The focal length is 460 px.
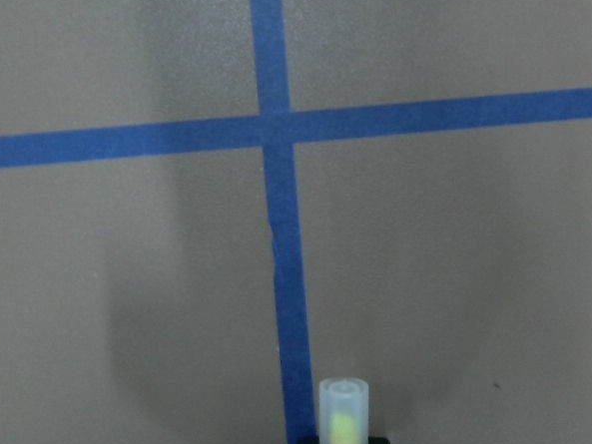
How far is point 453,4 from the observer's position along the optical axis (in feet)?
0.489

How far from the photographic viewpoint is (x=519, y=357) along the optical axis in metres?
0.155

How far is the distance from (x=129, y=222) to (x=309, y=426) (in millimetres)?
90

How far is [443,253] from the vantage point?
15.3 cm

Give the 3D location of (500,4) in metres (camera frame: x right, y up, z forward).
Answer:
(0.067, 0.072, 0.149)

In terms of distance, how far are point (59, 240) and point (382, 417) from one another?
0.121 meters

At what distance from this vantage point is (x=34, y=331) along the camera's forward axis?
0.151 metres

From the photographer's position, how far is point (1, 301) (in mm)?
151

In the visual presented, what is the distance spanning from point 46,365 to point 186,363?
45 mm

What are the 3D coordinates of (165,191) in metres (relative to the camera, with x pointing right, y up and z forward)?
(-0.042, 0.010, 0.150)

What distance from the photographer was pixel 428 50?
150mm

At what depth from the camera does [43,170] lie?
149 millimetres

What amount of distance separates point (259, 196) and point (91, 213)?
0.054 m

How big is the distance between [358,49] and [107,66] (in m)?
0.081

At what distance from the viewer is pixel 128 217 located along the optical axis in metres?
0.150

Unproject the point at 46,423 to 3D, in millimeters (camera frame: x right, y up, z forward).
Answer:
(-82, -66, 153)

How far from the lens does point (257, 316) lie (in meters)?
0.153

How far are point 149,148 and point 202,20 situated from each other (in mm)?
45
